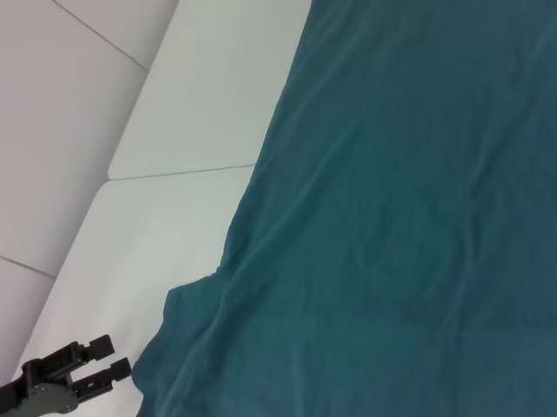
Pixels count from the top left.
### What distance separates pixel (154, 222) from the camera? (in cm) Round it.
68 cm

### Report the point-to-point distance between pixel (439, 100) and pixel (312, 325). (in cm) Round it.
22 cm

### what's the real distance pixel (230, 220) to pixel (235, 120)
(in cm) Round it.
15 cm

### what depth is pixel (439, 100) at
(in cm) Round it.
45 cm

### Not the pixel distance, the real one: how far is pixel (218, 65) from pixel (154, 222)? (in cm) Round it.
25 cm

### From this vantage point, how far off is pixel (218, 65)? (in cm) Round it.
76 cm

